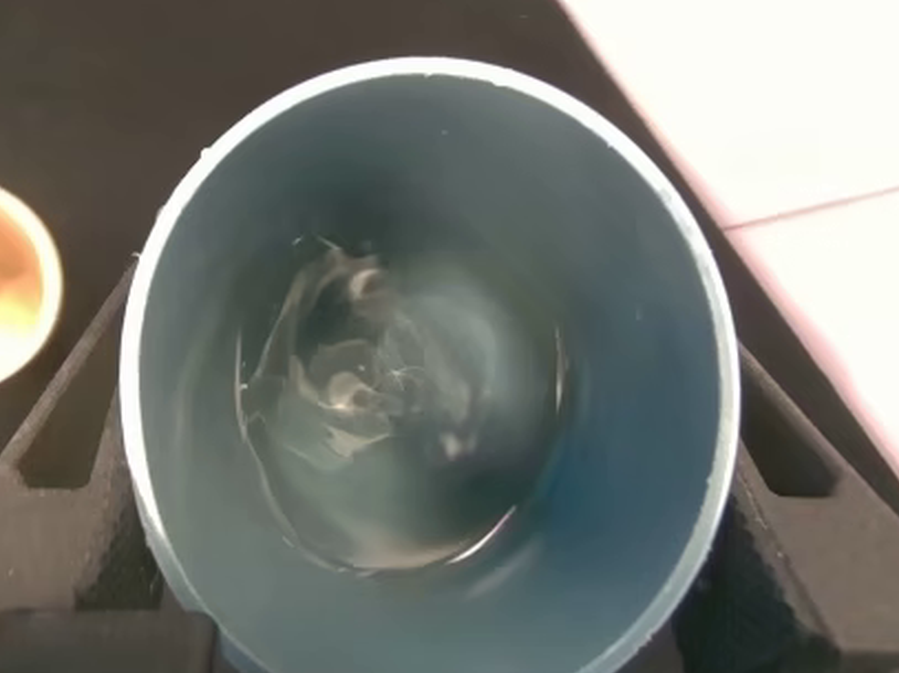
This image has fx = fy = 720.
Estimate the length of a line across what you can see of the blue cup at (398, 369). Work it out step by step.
Real size ≈ 6.5 cm
Opposite edges: (122, 369), (736, 369)
Size in pixels = 736 - 122 = 614 px
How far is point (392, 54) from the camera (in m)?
0.420
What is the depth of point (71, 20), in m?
0.365
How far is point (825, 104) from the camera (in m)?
0.397
